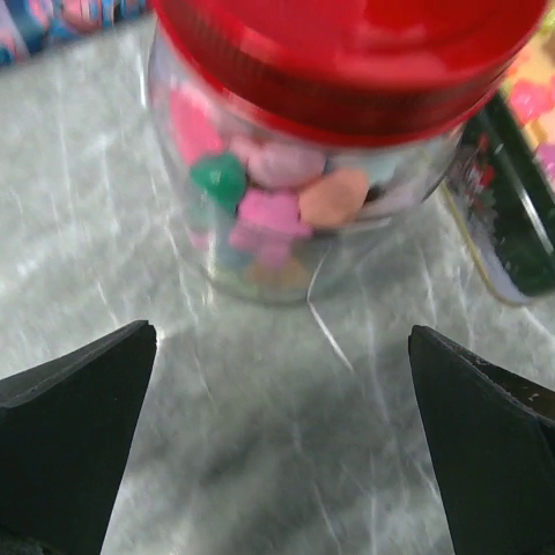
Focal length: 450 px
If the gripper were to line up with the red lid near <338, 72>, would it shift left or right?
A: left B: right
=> B
